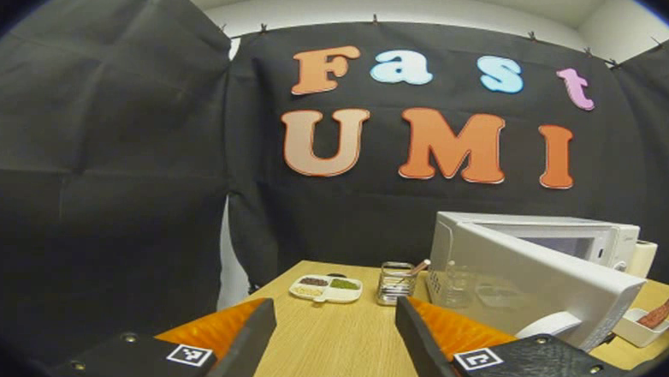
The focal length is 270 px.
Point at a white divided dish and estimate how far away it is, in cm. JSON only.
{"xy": [322, 294], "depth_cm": 57.3}
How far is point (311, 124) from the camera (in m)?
0.984
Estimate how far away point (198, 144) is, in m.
0.962
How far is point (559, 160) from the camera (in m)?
0.762
